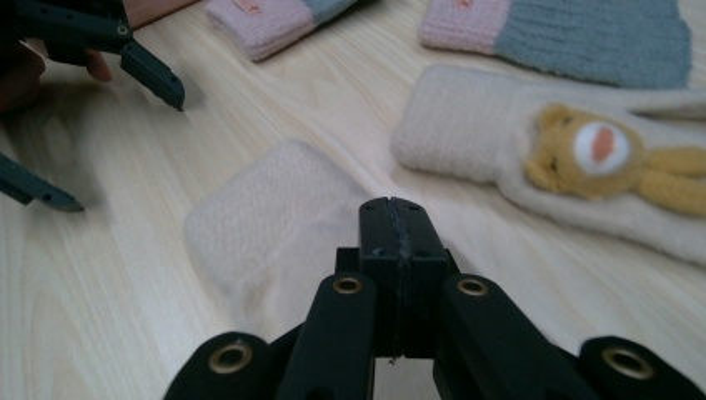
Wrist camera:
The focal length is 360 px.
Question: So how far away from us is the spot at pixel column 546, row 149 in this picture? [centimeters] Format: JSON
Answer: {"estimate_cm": 15.6}

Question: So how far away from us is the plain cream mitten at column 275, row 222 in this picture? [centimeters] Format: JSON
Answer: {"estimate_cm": 16.0}

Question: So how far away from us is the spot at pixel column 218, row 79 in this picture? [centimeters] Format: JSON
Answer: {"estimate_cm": 24.4}

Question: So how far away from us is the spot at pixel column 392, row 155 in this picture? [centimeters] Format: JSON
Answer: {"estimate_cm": 19.3}

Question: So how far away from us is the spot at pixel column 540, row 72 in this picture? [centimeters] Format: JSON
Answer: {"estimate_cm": 21.1}

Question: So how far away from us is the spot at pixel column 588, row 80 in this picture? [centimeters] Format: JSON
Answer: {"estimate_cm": 20.3}

